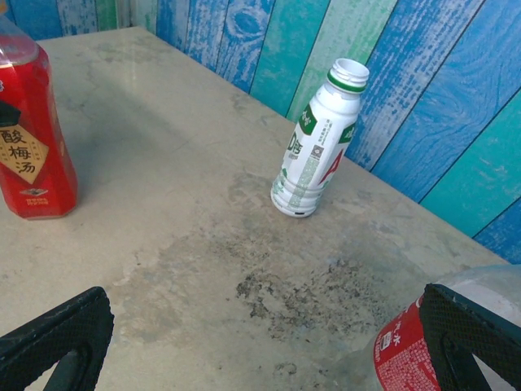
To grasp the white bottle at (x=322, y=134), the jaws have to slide right.
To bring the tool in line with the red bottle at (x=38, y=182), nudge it left.
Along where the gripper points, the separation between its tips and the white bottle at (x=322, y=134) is 26cm.
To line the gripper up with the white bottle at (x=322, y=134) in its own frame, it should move 6cm right and 3cm down.
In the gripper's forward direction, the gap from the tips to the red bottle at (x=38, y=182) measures 20cm.
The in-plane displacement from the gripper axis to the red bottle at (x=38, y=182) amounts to 22cm left and 6cm down.
